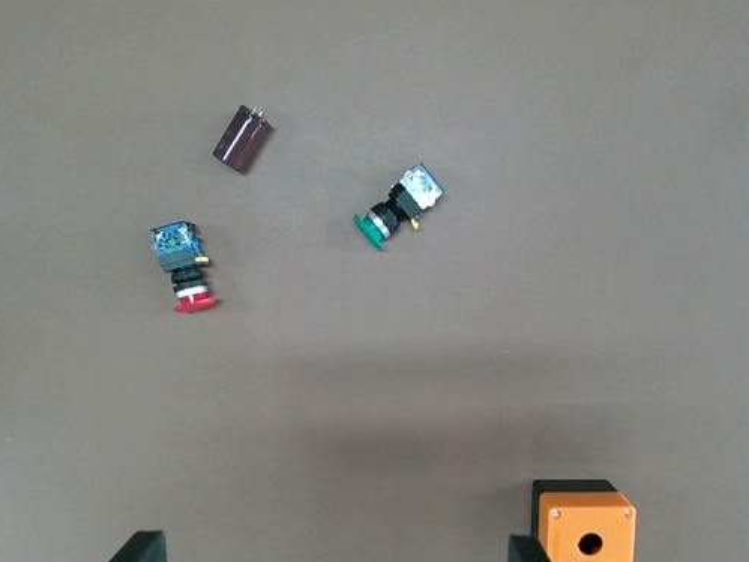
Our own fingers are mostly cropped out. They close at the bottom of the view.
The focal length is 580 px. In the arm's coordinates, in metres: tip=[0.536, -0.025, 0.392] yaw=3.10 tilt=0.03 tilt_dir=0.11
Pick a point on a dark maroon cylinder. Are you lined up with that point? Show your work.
Dark maroon cylinder: pixel (245, 137)
Spot straight below the gripper: (378, 348)
Offset right in the image ≈ -0.114 m
Offset up in the image ≈ 0.191 m
Image right, in the arm's axes = (cos(yaw), sin(yaw)) = (cos(3.10), sin(3.10)) = (-0.999, 0.042)
Image up, in the arm's axes = (-sin(yaw), cos(yaw)) = (-0.042, -0.999)
Move = offset right × image right + offset up × image up = -0.114 × (-0.999, 0.042) + 0.191 × (-0.042, -0.999) = (0.106, -0.196) m
Target = tip + move = (0.536, -0.025) + (0.106, -0.196) = (0.642, -0.221) m
Distance to move = √(0.106² + (-0.196)²) = 0.223 m
Lined up (within 0.02 m)? 0.223 ≥ 0.02, so no
